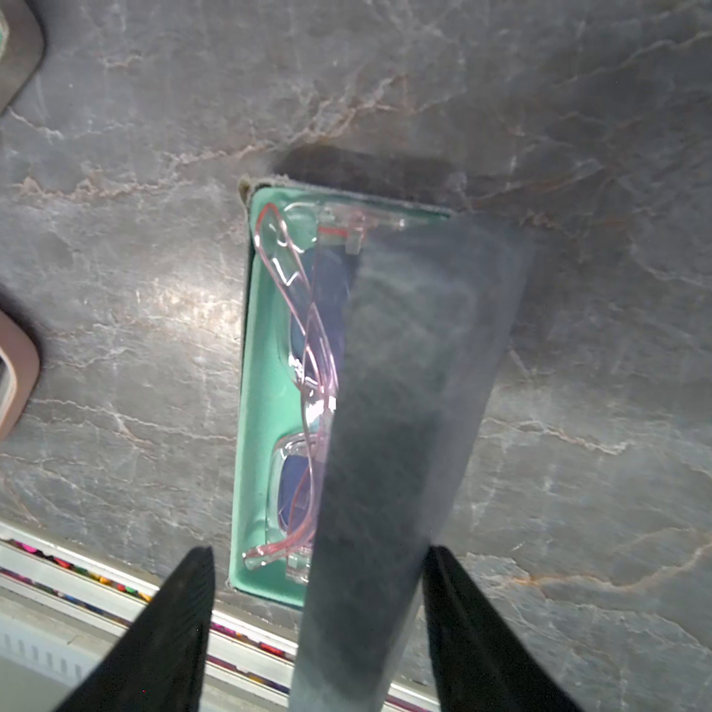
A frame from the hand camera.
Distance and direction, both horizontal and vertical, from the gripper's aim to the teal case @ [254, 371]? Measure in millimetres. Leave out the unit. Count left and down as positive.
(21, -21)
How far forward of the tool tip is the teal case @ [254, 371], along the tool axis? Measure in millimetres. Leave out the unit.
54
